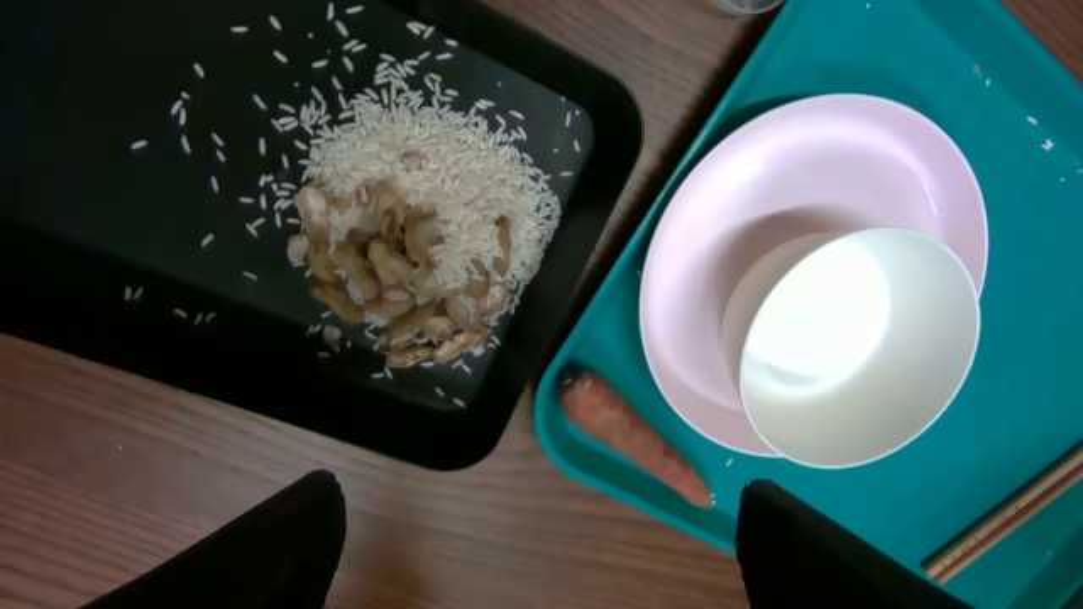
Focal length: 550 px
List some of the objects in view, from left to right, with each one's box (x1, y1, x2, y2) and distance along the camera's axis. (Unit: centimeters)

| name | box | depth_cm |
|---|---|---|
| black tray | [0, 0, 641, 469] | 22.7 |
| brown bean | [286, 233, 310, 266] | 24.8 |
| brown bean | [296, 186, 330, 239] | 24.0 |
| white rice pile | [300, 78, 560, 306] | 24.1 |
| brown bean | [308, 239, 340, 283] | 24.8 |
| brown bean | [311, 281, 364, 325] | 25.2 |
| brown bean | [332, 242, 381, 299] | 24.4 |
| brown bean | [366, 296, 415, 320] | 25.2 |
| brown bean | [386, 347, 433, 369] | 26.9 |
| brown bean | [423, 315, 455, 342] | 26.2 |
| brown bean | [432, 333, 465, 364] | 26.8 |
| brown bean | [445, 296, 482, 332] | 26.0 |
| brown bean | [465, 259, 491, 299] | 25.4 |
| brown bean | [477, 283, 509, 318] | 26.5 |
| teal tray | [535, 0, 1083, 609] | 27.1 |
| carrot | [562, 372, 714, 509] | 26.5 |
| pink plate | [640, 95, 988, 457] | 26.7 |
| white bowl | [739, 228, 980, 469] | 29.5 |
| wooden chopstick | [922, 442, 1083, 584] | 36.1 |

